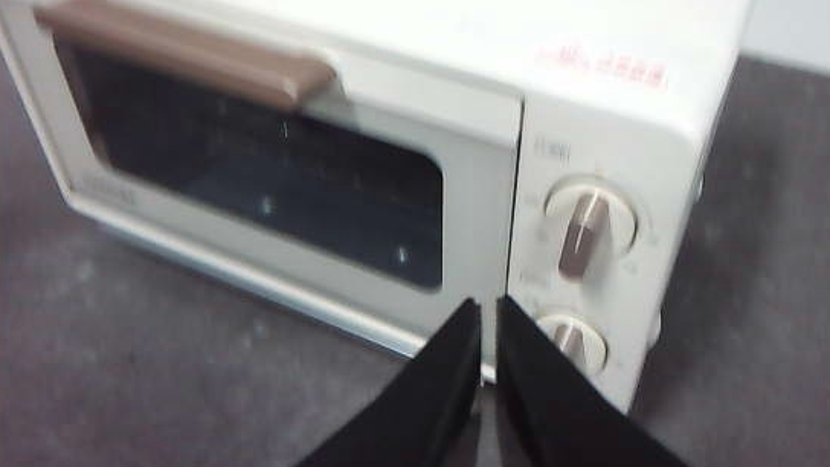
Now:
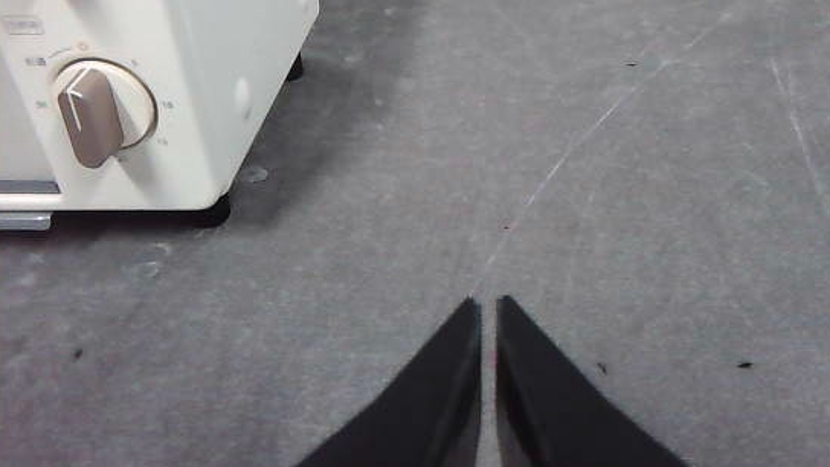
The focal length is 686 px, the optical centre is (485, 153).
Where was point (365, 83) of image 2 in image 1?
[724, 271]
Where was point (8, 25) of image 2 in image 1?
[524, 274]
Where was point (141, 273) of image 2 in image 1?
hidden
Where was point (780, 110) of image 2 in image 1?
out of view
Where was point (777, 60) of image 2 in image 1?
out of view
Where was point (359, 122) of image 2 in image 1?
[718, 325]
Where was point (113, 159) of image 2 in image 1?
hidden
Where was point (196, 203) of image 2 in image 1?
hidden
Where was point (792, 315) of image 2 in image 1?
out of view
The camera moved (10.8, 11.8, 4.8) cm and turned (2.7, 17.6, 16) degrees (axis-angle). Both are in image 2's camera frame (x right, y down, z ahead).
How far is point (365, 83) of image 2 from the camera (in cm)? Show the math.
Same point in image 1: (724, 271)
Lens distortion: small
Corrected for the turn = (724, 271) rotated by (-2.7, -17.6, -16) degrees = (534, 258)
Parallax in y = 258 - 83 = 175 px
Pixels from centre = 258 - 153 = 105 px
Depth = (focal length × move down - pixels from centre × move ahead) / parallax = (686 × 11.8 - 105 × 4.8) / 175 = (8094.8 - 504) / 175 = 7590.8 / 175 = 43.4 cm
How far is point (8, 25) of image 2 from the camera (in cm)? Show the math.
Same point in image 1: (524, 274)
Lens distortion: small
Corrected for the turn = (524, 274) rotated by (-2.7, -17.6, -16) degrees = (350, 325)
Parallax in x = 350 - 8 = 342 px
Pixels from centre = 350 - 485 = -135 px
Depth = (focal length × move right - pixels from centre × move ahead) / parallax = (686 × 10.8 - (-135) × 4.8) / 342 = (7408.8 - (-648)) / 342 = 8056.8 / 342 = 23.6 cm
